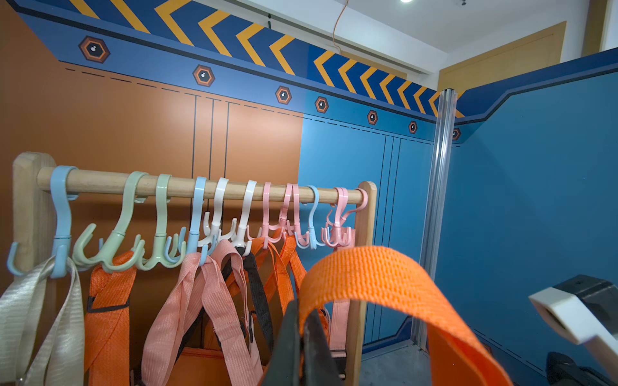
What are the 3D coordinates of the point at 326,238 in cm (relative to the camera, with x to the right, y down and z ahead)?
(4.6, 8.9, 41.5)

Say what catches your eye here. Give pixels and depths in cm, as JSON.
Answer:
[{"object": "pastel plastic hooks", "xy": [216, 207], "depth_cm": 35.4}]

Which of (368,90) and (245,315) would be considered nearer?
(245,315)

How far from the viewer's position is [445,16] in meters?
1.92

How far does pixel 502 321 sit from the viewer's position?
67.0 cm

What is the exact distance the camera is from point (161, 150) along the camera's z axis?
483 millimetres

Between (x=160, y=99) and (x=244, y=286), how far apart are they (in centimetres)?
41.6

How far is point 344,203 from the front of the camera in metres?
0.43

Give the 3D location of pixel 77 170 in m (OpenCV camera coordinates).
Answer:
(-0.290, -0.023, 0.279)

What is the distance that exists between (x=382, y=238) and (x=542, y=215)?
0.43 meters

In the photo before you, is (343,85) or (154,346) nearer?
(154,346)

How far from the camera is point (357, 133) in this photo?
699 millimetres

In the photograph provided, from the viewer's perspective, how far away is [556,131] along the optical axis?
57.7 centimetres

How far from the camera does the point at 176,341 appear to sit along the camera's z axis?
31.7cm

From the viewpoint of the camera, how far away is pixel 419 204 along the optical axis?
0.86 meters

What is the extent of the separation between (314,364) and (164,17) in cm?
63.5

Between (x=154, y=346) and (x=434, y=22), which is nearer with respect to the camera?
(x=154, y=346)

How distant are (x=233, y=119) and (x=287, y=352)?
544 millimetres
